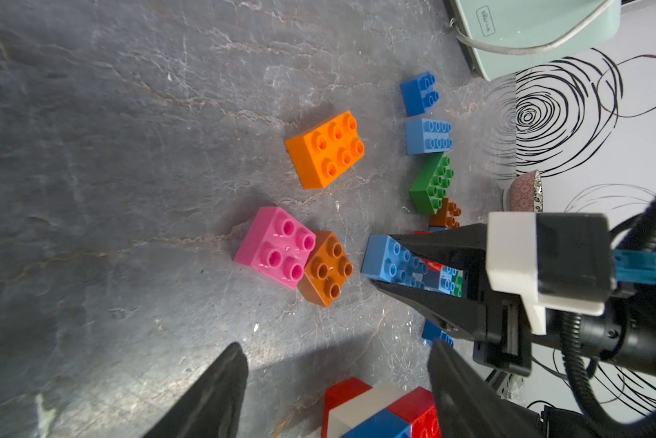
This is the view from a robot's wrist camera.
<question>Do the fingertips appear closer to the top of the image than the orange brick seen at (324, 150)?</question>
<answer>No.</answer>
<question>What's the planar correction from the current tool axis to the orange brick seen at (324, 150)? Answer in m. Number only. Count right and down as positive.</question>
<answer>(-0.007, -0.037)</answer>
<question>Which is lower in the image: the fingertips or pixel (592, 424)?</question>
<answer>Pixel (592, 424).</answer>
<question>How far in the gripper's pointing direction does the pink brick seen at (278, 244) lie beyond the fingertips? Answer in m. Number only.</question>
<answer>0.054</answer>
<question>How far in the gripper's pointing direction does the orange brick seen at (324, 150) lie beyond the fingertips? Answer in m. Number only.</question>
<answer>0.094</answer>
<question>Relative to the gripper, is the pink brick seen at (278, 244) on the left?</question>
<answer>Yes.</answer>
